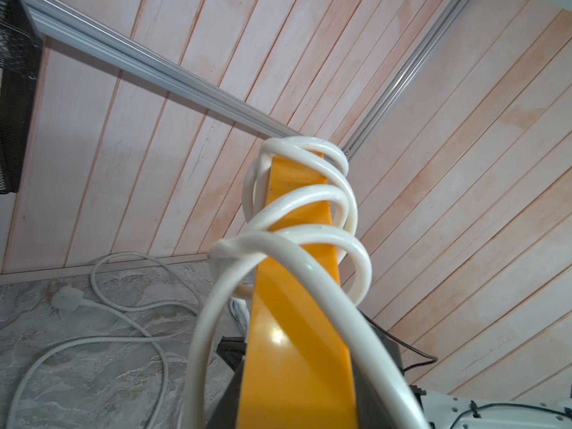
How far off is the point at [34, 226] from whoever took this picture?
40.0 cm
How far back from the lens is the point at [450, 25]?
67.2 cm
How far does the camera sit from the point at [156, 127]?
43.1 cm
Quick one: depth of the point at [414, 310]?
71.7 cm
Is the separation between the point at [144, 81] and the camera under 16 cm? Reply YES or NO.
NO
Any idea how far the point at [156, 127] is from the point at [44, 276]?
30.6 cm
